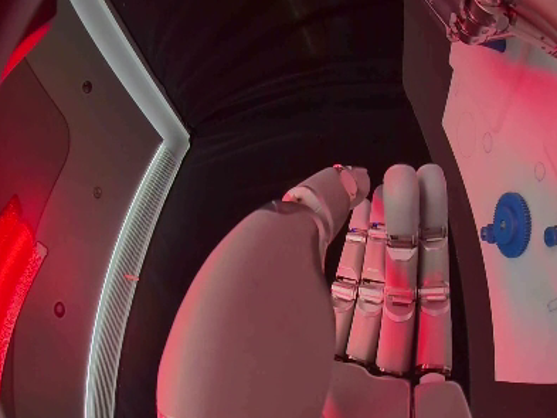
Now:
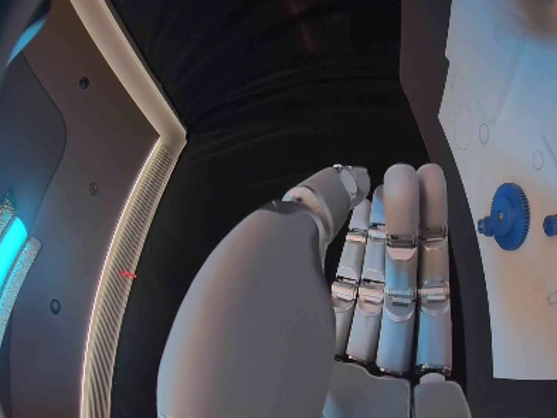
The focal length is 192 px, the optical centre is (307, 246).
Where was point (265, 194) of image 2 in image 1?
[267, 196]
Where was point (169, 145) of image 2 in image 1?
[172, 148]
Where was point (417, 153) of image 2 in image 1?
[419, 156]
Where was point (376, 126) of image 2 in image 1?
[379, 130]
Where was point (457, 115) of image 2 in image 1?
[460, 122]
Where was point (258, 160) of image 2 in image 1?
[262, 164]
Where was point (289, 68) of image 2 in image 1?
[292, 72]
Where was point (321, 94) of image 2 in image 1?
[323, 97]
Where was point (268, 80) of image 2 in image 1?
[271, 83]
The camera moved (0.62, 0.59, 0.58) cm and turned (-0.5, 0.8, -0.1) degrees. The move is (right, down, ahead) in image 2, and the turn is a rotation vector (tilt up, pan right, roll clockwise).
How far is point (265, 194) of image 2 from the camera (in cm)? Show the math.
In image 1: (267, 196)
Lens distortion: too large to triangulate
Estimated depth ≈ 95.9 cm
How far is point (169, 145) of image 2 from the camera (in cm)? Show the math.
In image 1: (172, 148)
Lens distortion: too large to triangulate
Estimated depth ≈ 144.6 cm
